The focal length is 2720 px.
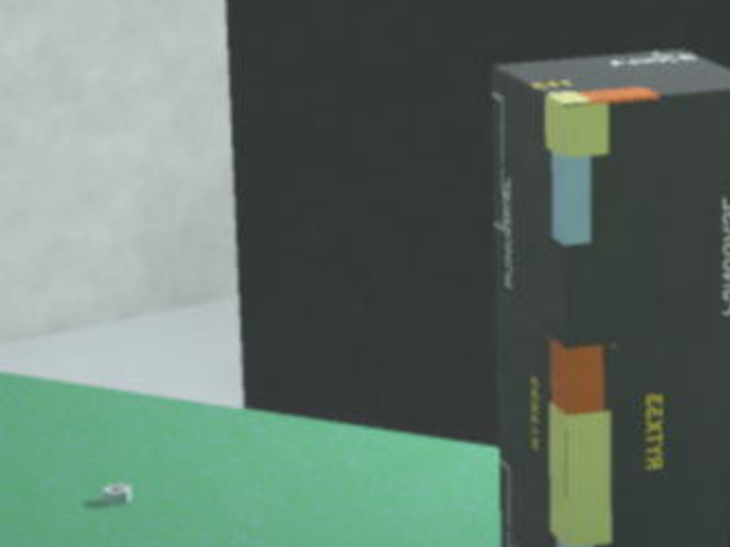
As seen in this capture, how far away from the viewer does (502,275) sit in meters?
0.888

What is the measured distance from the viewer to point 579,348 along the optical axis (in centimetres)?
83.3

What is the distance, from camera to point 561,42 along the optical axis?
1477 mm

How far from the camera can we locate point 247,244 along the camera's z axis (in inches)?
63.60

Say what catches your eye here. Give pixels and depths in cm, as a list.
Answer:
- box (632,372): 83.9 cm

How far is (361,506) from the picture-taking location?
1.062 meters

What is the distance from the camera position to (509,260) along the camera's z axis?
880mm
